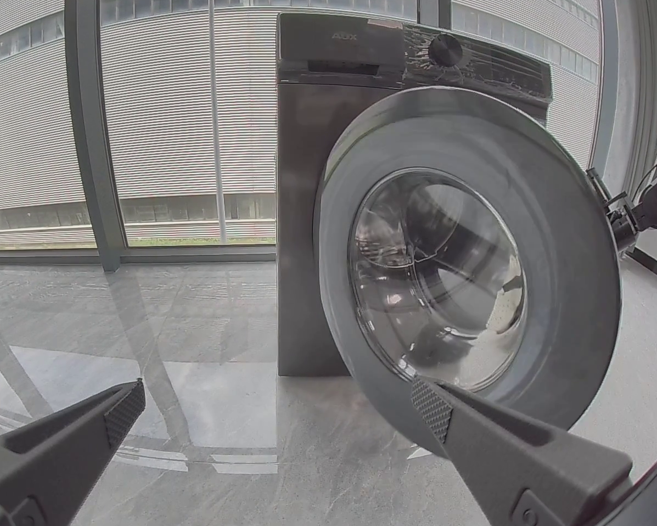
- Does the gap between the lens and the point at (67, 221) exceed 30 inches?
- yep
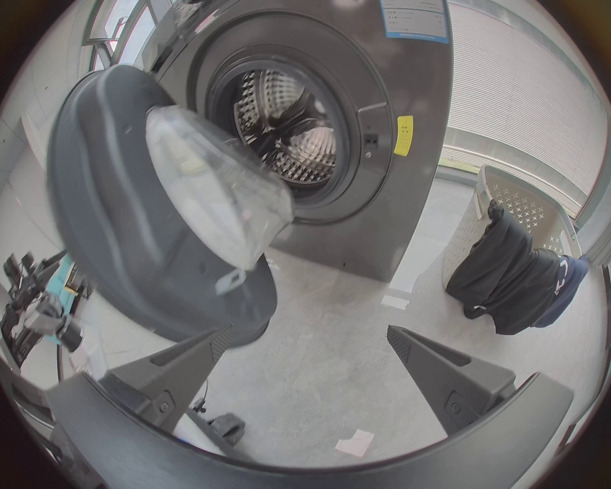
- Does the gap between the lens and the point at (336, 328) exceed 50 inches?
- nope
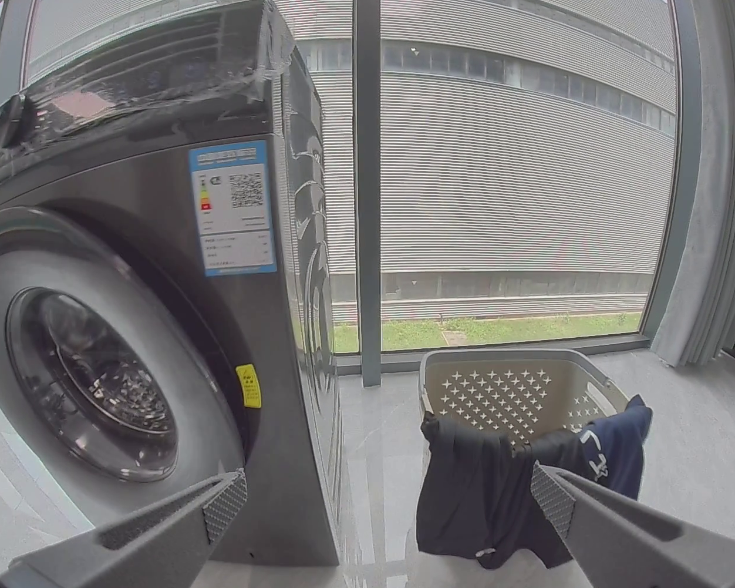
- Does the gap between the lens and the beige laundry basket at (511, 390) exceed 12 inches?
- yep
